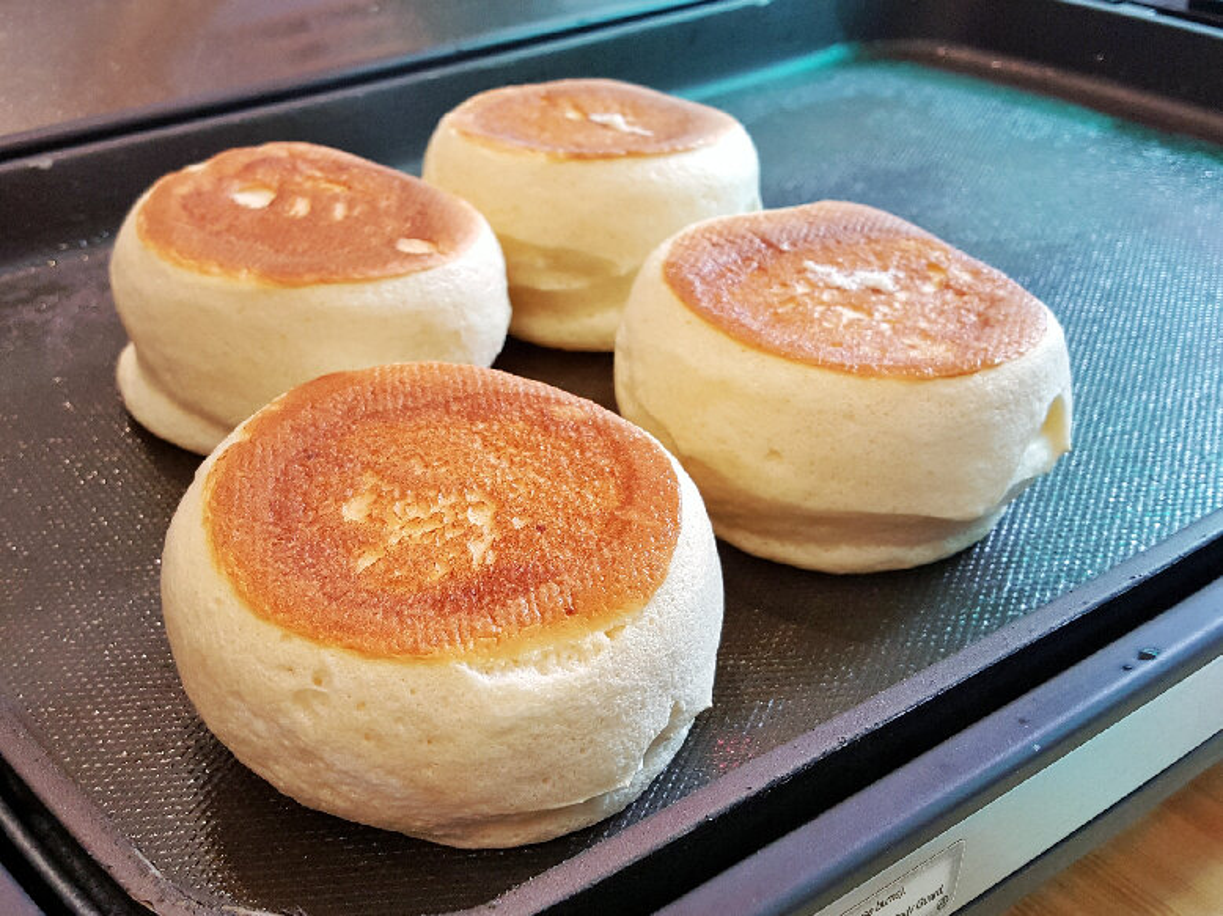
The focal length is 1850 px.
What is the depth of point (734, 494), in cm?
39.6
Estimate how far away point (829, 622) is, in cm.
39.0
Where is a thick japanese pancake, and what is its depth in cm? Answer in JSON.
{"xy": [445, 604], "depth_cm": 32.1}
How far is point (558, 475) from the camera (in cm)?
35.2
